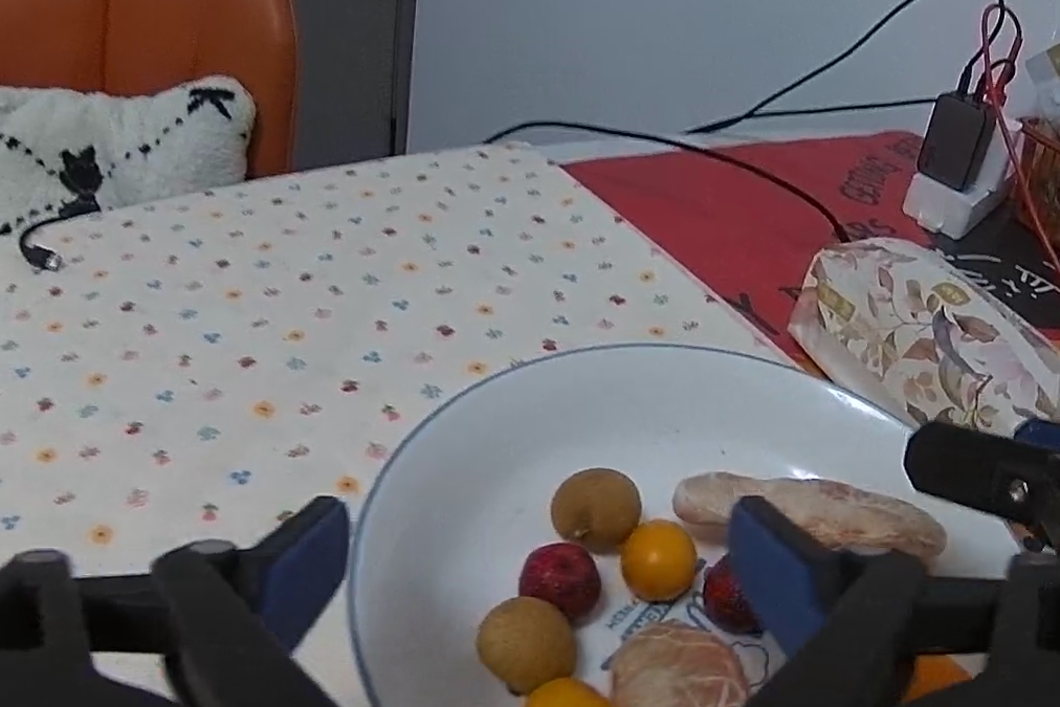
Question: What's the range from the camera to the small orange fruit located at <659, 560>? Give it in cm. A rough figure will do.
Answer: 22

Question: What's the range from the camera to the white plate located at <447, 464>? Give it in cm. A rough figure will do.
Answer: 23

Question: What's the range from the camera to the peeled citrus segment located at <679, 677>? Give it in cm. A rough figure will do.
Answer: 19

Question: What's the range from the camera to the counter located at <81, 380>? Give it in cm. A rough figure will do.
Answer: 28

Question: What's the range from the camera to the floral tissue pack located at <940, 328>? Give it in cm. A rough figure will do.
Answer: 29

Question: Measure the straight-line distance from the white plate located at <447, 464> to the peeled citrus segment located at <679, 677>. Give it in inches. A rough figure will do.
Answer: 4

